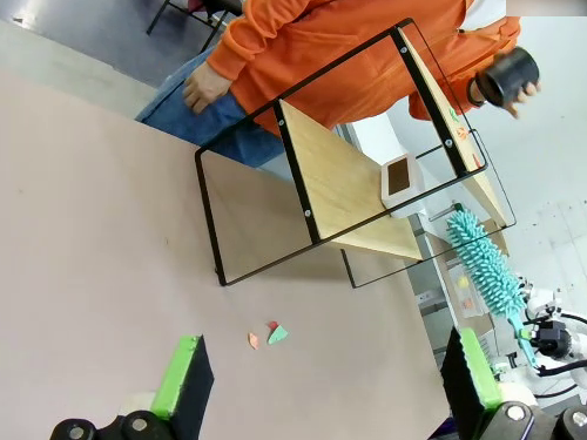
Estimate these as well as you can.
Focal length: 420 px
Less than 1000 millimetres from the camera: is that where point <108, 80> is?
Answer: nope
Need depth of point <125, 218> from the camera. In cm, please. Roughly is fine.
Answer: 47 centimetres
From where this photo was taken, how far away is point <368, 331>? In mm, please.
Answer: 852 millimetres
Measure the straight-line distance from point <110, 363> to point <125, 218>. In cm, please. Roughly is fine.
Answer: 17 centimetres
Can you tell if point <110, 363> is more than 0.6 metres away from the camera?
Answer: nope
